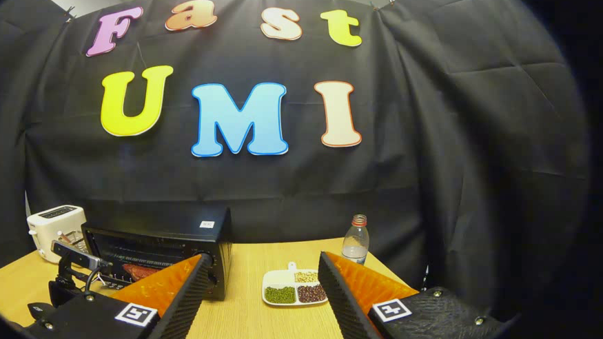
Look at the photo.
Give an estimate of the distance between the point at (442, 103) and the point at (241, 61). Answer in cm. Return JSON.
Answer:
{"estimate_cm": 80.2}
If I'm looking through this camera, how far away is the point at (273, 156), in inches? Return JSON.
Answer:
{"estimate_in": 28.5}
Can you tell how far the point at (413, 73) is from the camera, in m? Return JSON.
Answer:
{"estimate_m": 0.813}
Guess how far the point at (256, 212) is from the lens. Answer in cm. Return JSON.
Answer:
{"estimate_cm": 70.3}
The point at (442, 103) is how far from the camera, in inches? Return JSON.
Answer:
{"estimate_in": 28.1}
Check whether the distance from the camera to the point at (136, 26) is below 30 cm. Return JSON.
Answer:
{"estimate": false}
